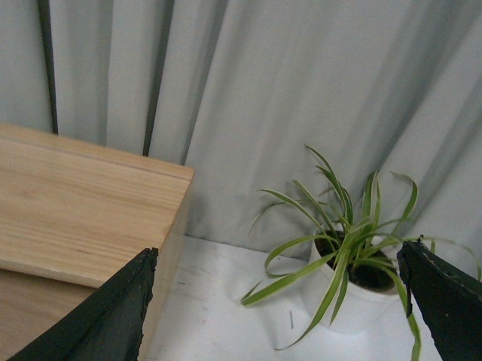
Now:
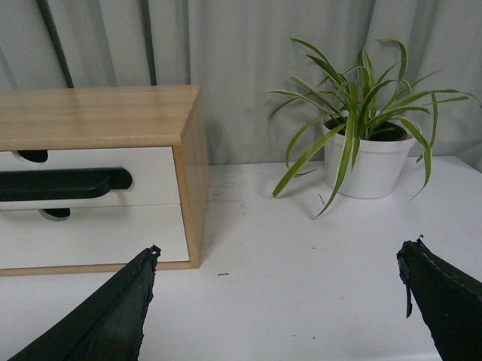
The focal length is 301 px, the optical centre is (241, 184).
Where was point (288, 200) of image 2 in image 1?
[255, 311]
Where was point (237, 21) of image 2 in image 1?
[253, 113]
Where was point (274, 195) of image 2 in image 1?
[242, 303]
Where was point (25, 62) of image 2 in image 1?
[8, 90]
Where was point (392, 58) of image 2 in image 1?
[401, 191]
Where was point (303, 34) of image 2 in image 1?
[318, 143]
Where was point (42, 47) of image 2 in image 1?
[33, 81]
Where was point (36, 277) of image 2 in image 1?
out of view
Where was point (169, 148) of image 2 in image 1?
hidden
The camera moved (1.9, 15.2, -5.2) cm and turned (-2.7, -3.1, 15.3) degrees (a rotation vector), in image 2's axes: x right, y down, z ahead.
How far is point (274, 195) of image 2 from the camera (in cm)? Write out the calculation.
In image 1: (242, 303)
Lens distortion: small
Corrected for the turn = (242, 303) rotated by (2.7, 3.1, -15.3) degrees = (287, 281)
Parallax in y = 281 - 195 = 86 px
Pixels from centre = 281 - 184 = 97 px
Depth = (focal length * move down - pixels from centre * move ahead) / parallax = (301 * 15.2 - 97 * (-5.2)) / 86 = (4575.2 - (-504.4)) / 86 = 5079.6 / 86 = 59.1 cm
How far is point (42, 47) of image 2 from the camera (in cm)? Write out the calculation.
In image 1: (33, 81)
Lens distortion: small
Corrected for the turn = (33, 81) rotated by (2.7, 3.1, -15.3) degrees = (33, 125)
Parallax in y = 125 - 47 = 78 px
Pixels from centre = 125 - 184 = -59 px
Depth = (focal length * move down - pixels from centre * move ahead) / parallax = (301 * 15.2 - (-59) * (-5.2)) / 78 = (4575.2 - 306.8) / 78 = 4268.4 / 78 = 54.7 cm
